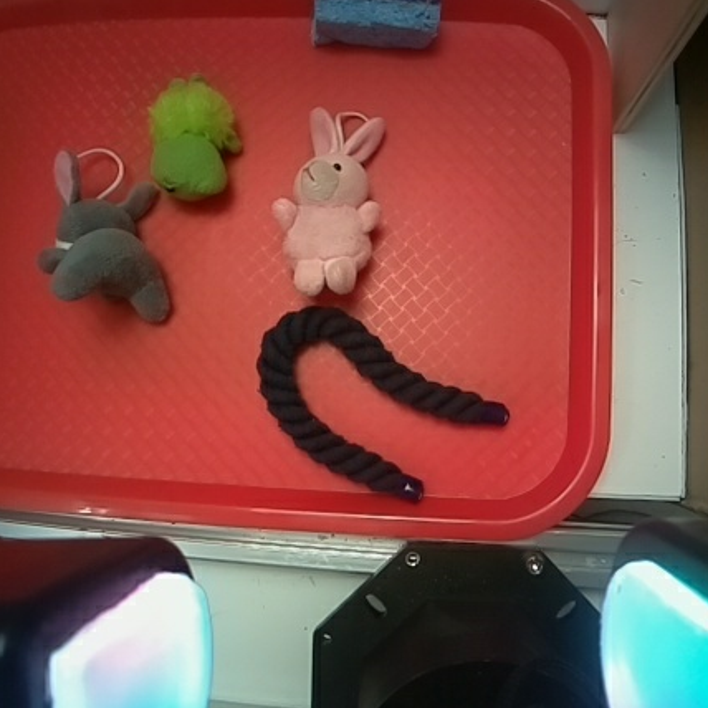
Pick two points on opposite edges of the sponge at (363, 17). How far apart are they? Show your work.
Real span ≈ 6.8 cm
Edge pixels: (312, 15), (438, 22)
Apparent span = √((438 − 312)² + (22 − 15)²) = 126 px
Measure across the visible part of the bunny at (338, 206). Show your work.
Real span ≈ 4.2 cm
Edge pixels: (295, 199), (380, 213)
Apparent span = √((380 − 295)² + (213 − 199)²) = 86 px
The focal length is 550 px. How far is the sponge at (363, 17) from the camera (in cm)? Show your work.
Depth = focal length × real span ÷ apparent span = 550 × 6.8 ÷ 126 = 29.7 cm
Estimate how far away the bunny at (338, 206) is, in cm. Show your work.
Depth = focal length × real span ÷ apparent span = 550 × 4.2 ÷ 86 = 26.9 cm
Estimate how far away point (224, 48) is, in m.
0.308
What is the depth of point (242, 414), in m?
0.287
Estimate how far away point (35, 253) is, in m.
0.300
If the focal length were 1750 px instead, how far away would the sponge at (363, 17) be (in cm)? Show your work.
Depth = focal length × real span ÷ apparent span = 1750 × 6.8 ÷ 126 = 94.4 cm
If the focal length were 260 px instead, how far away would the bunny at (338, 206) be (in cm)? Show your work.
Depth = focal length × real span ÷ apparent span = 260 × 4.2 ÷ 86 = 12.7 cm
